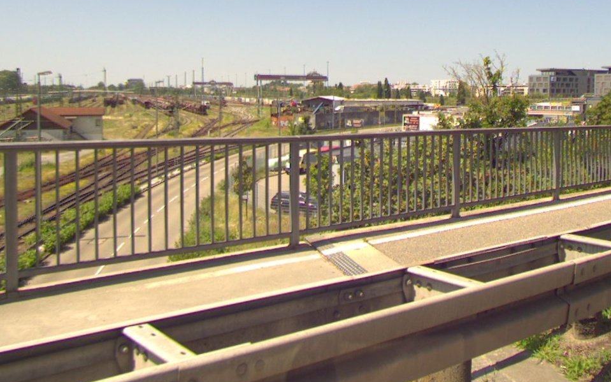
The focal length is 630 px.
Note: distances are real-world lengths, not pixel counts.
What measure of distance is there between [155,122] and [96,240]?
28.6m

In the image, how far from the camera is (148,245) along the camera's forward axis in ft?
132

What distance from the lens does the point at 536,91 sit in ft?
60.3

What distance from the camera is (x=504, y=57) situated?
18.3 meters

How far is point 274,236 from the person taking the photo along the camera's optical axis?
35.7 metres

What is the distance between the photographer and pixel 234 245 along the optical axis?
121 ft

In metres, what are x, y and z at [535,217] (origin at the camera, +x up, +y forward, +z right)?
(-0.29, 7.37, 2.70)

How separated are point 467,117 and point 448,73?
143 centimetres

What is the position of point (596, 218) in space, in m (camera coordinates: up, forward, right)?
(-0.31, 7.50, 3.48)

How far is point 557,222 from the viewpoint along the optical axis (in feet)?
23.2

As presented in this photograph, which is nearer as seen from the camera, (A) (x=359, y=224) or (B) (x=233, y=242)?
(A) (x=359, y=224)

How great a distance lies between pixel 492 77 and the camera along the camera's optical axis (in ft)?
59.4

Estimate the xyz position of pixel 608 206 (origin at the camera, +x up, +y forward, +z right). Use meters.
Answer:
(-0.19, 8.30, 4.01)

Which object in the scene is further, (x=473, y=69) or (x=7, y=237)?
(x=7, y=237)

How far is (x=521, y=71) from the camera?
56.6ft

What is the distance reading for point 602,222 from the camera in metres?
7.24

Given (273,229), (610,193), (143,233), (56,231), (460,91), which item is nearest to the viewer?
(610,193)

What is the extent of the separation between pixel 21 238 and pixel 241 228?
49.3ft

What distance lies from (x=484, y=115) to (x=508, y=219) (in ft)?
37.2

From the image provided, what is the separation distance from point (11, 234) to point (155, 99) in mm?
26789

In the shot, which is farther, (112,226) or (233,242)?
(112,226)

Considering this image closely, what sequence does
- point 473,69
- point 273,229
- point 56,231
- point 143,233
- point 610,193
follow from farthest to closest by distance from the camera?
point 143,233 → point 56,231 → point 273,229 → point 473,69 → point 610,193

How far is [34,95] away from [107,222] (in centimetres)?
1172
